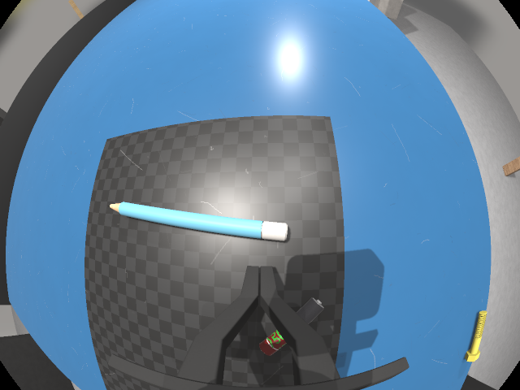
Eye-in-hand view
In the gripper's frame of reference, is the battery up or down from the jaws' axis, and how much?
down 0.6in
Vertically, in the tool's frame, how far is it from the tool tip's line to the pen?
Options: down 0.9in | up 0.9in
up 0.9in
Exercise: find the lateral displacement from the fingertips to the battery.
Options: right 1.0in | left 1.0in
right 1.0in
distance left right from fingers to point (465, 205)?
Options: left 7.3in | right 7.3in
right 7.3in
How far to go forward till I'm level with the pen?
0.6in
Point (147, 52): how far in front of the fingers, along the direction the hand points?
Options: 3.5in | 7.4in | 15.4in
7.4in
